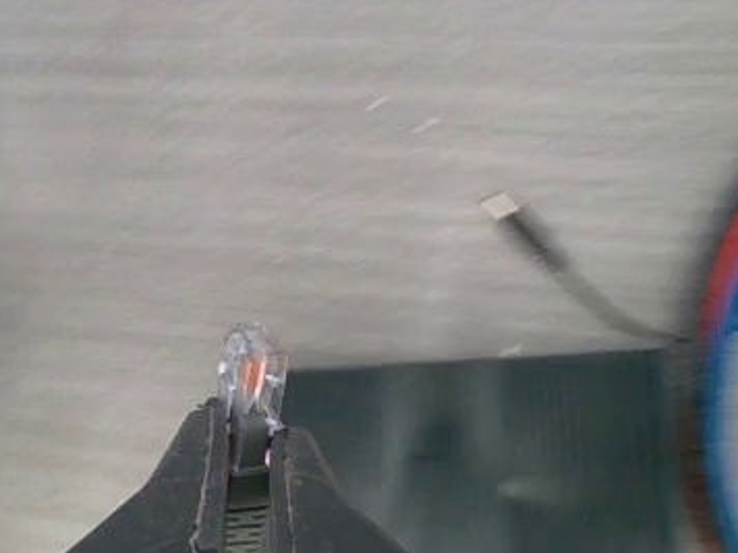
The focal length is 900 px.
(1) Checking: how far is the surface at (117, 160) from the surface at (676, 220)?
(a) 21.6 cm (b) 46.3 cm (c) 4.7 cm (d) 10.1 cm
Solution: a
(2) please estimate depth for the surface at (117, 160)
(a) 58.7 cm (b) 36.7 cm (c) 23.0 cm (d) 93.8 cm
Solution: b
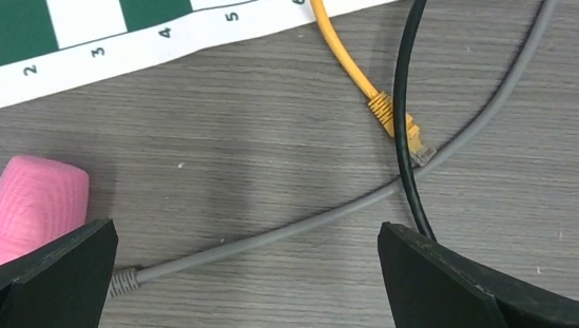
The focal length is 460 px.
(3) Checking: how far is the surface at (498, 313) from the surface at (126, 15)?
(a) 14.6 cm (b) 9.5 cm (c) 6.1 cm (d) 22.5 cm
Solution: d
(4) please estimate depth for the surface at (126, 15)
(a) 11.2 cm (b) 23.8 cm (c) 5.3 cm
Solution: b
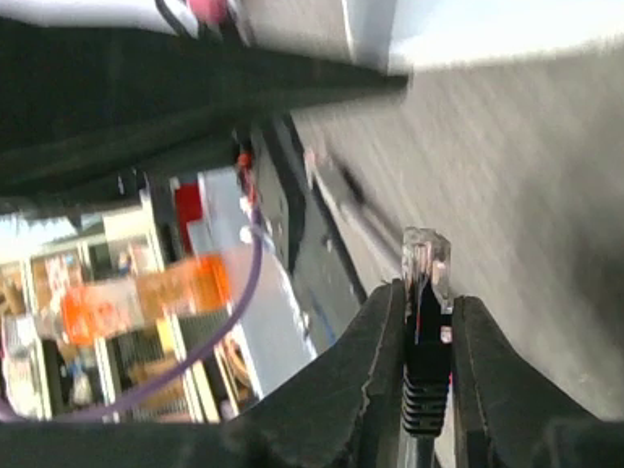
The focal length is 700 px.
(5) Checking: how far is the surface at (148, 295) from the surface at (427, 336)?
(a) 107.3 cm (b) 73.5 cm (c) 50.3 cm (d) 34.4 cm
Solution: b
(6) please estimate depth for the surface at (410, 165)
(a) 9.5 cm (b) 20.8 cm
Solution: b
